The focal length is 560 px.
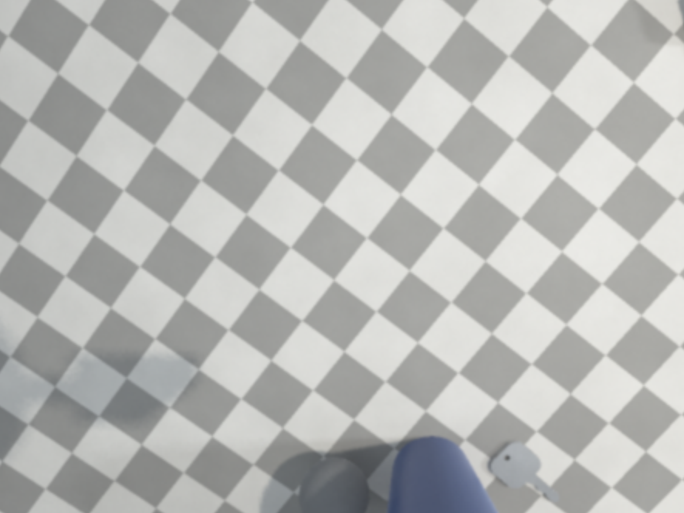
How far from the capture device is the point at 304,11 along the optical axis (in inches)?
12.11

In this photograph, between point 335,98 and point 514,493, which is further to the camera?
point 514,493

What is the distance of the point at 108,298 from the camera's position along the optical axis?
343 millimetres

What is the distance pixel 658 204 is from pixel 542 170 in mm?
71

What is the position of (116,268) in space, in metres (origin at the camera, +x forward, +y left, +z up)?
(0.339, 0.134, -0.007)

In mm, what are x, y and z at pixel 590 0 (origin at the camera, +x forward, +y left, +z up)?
(299, -135, 139)

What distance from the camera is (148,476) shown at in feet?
1.193

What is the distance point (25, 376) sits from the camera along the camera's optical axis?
35.4cm

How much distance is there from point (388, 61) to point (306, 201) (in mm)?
91

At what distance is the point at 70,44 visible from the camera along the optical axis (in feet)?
1.040

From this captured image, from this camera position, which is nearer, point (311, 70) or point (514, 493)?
point (311, 70)

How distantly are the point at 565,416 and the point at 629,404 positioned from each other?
0.040 m

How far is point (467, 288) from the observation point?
33.1 cm

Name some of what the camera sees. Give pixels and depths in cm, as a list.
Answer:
- key [521, 468]: 34.8 cm
- cup [439, 498]: 27.3 cm
- ball [334, 495]: 31.7 cm

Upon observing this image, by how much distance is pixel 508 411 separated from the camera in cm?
34.5

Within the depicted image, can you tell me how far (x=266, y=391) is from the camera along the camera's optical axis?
1.146 feet

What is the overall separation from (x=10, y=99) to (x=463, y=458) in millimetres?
333
